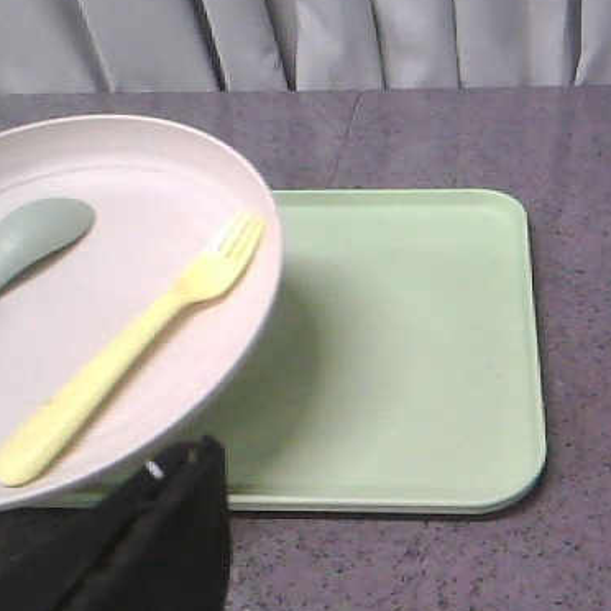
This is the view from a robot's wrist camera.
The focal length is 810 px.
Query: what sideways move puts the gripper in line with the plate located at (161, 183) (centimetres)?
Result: left: 14.9 centimetres
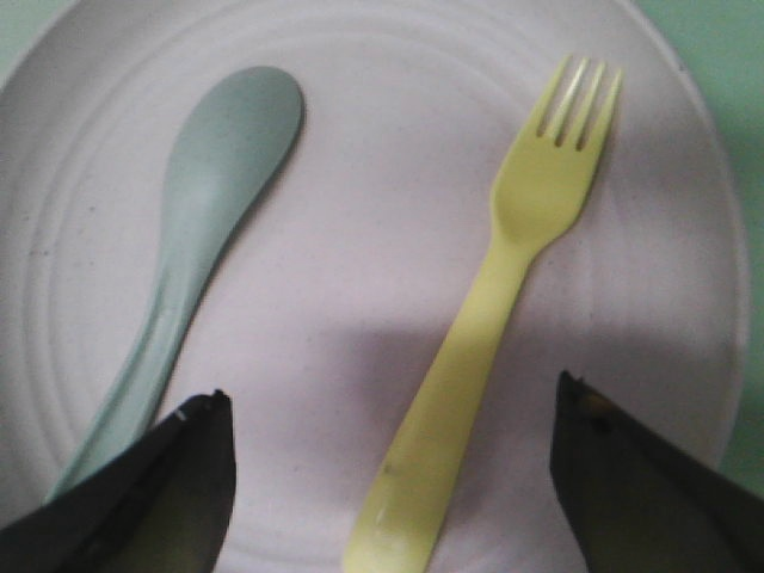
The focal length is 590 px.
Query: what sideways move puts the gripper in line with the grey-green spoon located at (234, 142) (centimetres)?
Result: left: 4.6 centimetres
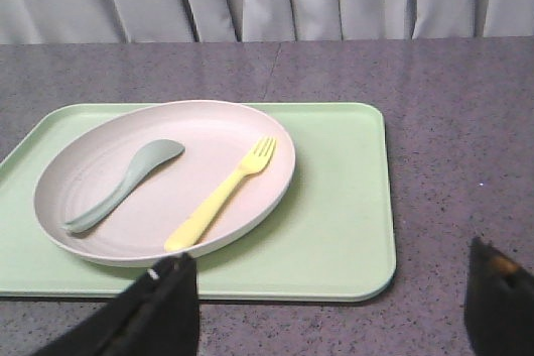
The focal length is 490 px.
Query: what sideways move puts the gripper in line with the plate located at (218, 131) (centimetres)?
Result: left: 11.1 centimetres
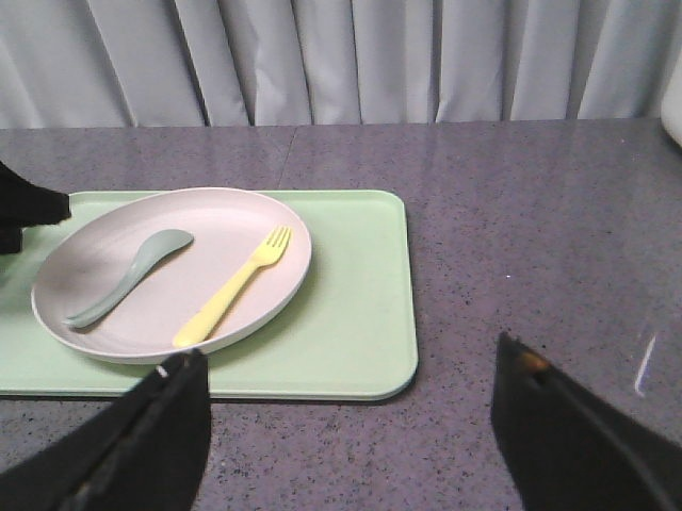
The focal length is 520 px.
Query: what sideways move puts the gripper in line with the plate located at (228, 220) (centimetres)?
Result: left: 11.3 centimetres
